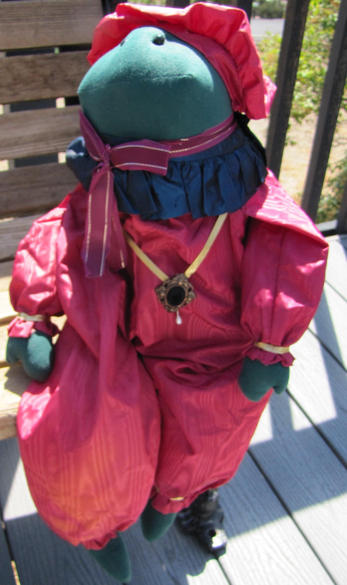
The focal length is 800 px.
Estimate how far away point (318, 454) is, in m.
1.087
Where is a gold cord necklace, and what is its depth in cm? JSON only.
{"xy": [180, 282], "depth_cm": 85.0}
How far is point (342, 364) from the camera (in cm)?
121.6
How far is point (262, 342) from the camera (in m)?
0.841
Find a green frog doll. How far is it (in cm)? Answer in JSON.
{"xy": [158, 281], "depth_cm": 85.1}
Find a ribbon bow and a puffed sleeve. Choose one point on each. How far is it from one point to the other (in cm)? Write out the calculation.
Ribbon bow: at (105, 181), depth ≈ 81.6 cm
Puffed sleeve: at (280, 281), depth ≈ 84.2 cm
Gap across the image ≈ 20.7 cm
Depth gap = 84.2 - 81.6 = 2.6 cm
Straight-line distance = sqrt(gap across the image^2 + depth gap^2) = sqrt(20.7^2 + 2.6^2) = 20.9 cm
